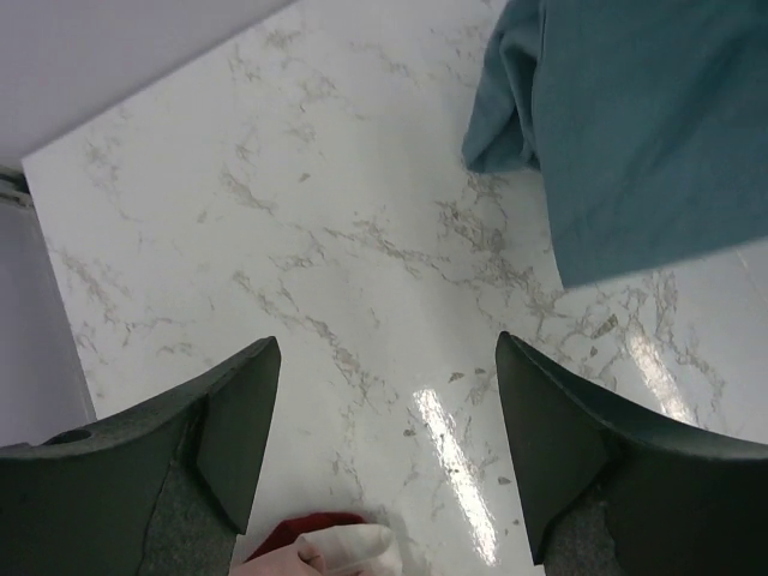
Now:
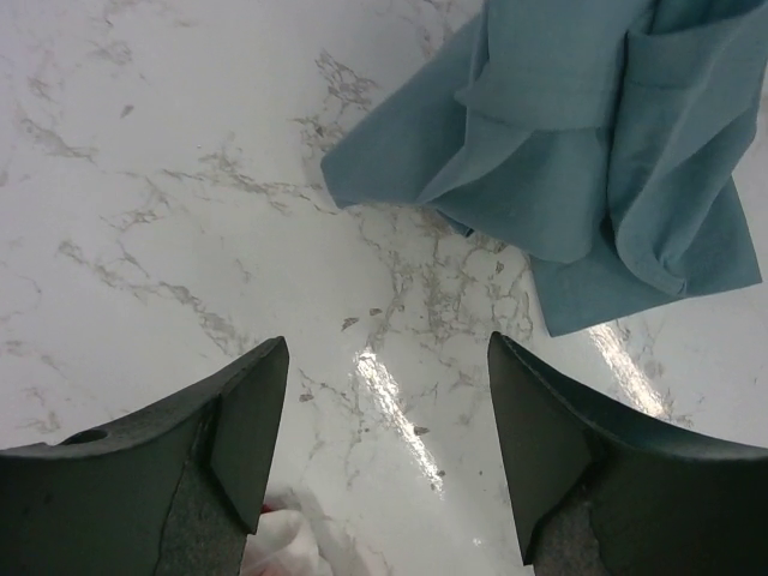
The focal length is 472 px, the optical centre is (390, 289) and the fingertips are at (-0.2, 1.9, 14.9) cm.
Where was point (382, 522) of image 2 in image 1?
[457, 553]
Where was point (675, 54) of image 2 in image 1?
out of view
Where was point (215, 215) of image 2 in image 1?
[359, 270]
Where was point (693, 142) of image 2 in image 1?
out of view
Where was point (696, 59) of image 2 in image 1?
out of view
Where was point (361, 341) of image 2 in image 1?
[464, 394]
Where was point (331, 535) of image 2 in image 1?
[412, 556]
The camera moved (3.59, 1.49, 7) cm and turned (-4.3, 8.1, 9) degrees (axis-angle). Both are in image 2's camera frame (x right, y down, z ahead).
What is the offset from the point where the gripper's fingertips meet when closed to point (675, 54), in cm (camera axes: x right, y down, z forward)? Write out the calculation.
Match in image 1: out of view, so can't triangulate
Depth ~ 20.9 cm
Right of the camera ~ 12.8 cm
Down from the camera ~ -10.6 cm
From the fingertips = (right, down, depth) - fingertips = (12.8, -10.6, 20.9) - (-0.2, 1.9, 14.9) = (13.0, -12.5, 6.0) cm
Between the fingers? no
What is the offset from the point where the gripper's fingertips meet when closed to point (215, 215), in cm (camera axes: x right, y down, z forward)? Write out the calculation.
Match in image 1: (359, 270)
Lens distortion: small
Corrected for the turn = (359, 270) rotated by (4.3, -8.1, -9) degrees = (285, 244)
Disparity in x = 285 - 215 = 70 px
Pixels from centre = 285 - 390 = -105 px
Depth = (focal length * move right - pixels from centre * move ahead) / disparity = (472 * 3.59 - (-105) * 7) / 70 = (1694.48 - (-735)) / 70 = 2429.48 / 70 = 34.7 cm
Right of the camera = (x - centre x) * depth / focal length = (215 - 390) * 34.7 / 472 = -12.9 cm
Down from the camera = (y - centre y) * depth / focal length = (215 - 289) * 34.7 / 472 = -5.4 cm
From the fingertips = (right, down, depth) - fingertips = (-12.9, -5.4, 34.7) - (-0.2, 1.9, 14.9) = (-12.7, -7.3, 19.8) cm
Between the fingers? no
